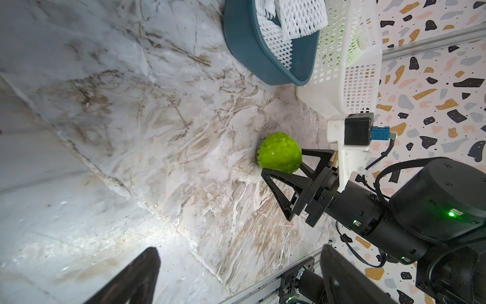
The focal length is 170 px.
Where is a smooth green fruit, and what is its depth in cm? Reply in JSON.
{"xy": [279, 153], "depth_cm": 26.2}
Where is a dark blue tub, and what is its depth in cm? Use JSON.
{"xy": [245, 41], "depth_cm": 20.8}
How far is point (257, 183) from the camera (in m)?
0.319
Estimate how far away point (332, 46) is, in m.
0.300
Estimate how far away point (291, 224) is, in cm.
43.3
